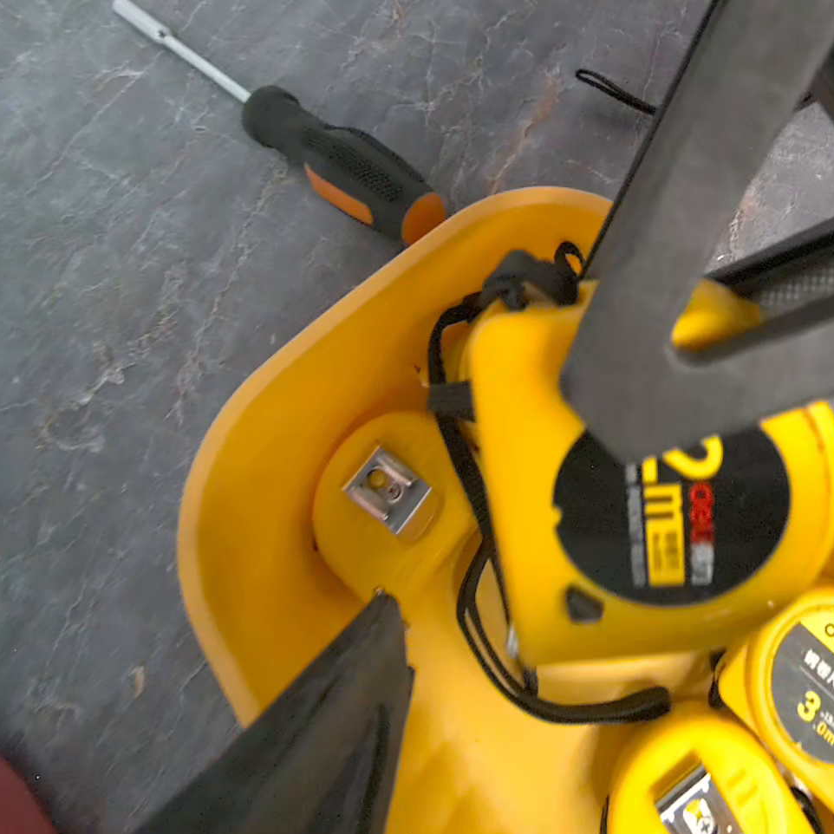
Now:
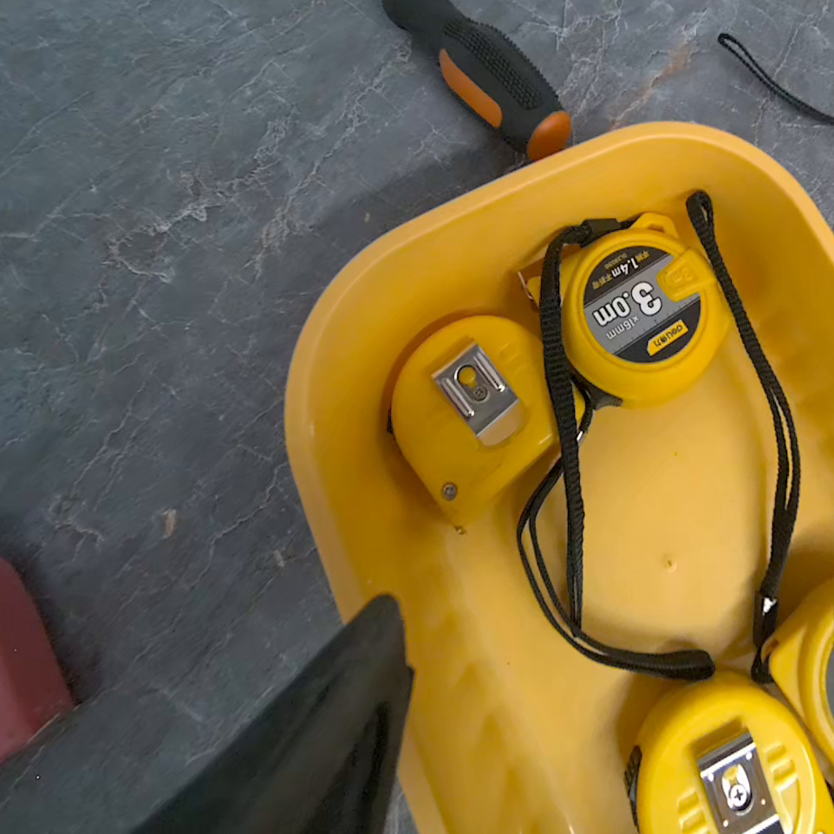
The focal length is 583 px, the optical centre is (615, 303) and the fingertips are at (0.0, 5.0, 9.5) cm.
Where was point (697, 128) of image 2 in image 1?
[539, 191]
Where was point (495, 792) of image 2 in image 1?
out of view
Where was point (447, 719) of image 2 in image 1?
[414, 812]
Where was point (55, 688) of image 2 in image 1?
out of view
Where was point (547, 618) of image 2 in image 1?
[502, 692]
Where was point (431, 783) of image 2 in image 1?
out of view
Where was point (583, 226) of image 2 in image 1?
[464, 303]
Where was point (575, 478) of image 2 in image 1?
[498, 552]
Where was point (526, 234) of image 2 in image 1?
[411, 324]
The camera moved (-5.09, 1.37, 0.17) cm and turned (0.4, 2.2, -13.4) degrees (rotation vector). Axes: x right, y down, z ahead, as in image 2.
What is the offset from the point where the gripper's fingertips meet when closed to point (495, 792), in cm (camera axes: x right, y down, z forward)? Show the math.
Same point in image 1: out of view, so can't triangulate
Depth by eye ≈ 16.5 cm
Right of the camera ≈ -3.4 cm
Down from the camera ≈ 13.0 cm
From the fingertips = (right, down, depth) - fingertips = (-3.4, 13.0, 16.5) - (0.0, 5.0, 9.5) = (-3.4, 8.0, 7.0) cm
Between the fingers? no
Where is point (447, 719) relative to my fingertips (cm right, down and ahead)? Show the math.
Same point in image 1: (414, 812)
Lens distortion: small
With the camera's turn undone = (414, 812) rotated by (-0.4, -2.2, 13.4) degrees = (271, 764)
Parallax in x = 271 - 447 = -176 px
Pixels from centre = 271 - 615 = -344 px
Depth = (focal length * move right - pixels from centre * move ahead) / parallax = (583 * (-5.09) - (-344) * 0.17) / (-176) = (-2967.47 - (-58.48)) / (-176) = -2908.99 / (-176) = 16.5 cm
Right of the camera ≈ -4.8 cm
Down from the camera ≈ 11.1 cm
From the fingertips = (right, down, depth) - fingertips = (-4.8, 11.1, 16.5) - (0.0, 5.0, 9.5) = (-4.8, 6.1, 7.0) cm
Between the fingers? no
